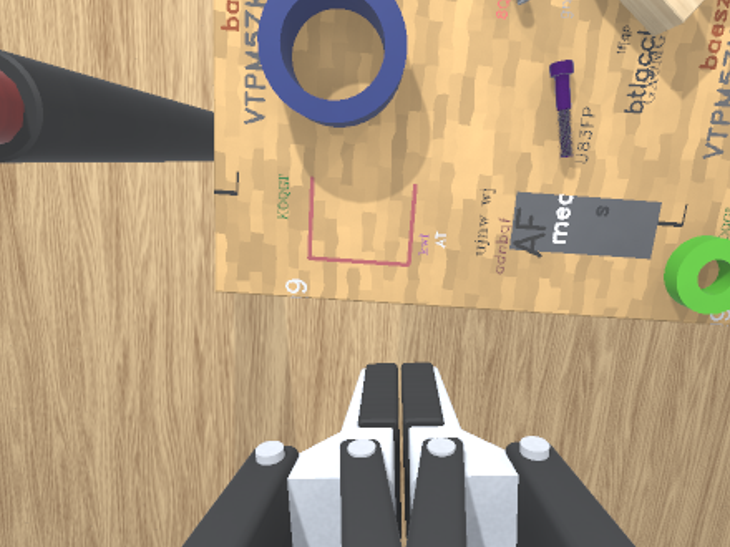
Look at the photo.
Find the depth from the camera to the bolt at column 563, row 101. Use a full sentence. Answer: From the lens, the bolt at column 563, row 101 is about 373 millimetres away.
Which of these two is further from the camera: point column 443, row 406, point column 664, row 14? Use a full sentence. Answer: Between point column 664, row 14 and point column 443, row 406, the one that lies farther from the camera is point column 664, row 14.
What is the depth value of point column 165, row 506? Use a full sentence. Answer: Point column 165, row 506 has a depth from the camera of 1411 millimetres.
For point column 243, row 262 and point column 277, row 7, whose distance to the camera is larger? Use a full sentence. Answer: Comparing point column 277, row 7 and point column 243, row 262, the more distant object is point column 243, row 262.
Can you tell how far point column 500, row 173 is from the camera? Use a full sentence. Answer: Along the camera's viewing axis, point column 500, row 173 is 402 millimetres out.
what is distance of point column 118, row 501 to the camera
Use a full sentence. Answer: The camera sees point column 118, row 501 at a depth of 1411 millimetres.
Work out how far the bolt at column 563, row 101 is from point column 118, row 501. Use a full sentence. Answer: The vector from the bolt at column 563, row 101 to point column 118, row 501 has a length of 1574 millimetres.
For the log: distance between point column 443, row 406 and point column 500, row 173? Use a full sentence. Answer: Taking depth into account, point column 443, row 406 and point column 500, row 173 are 343 millimetres apart.
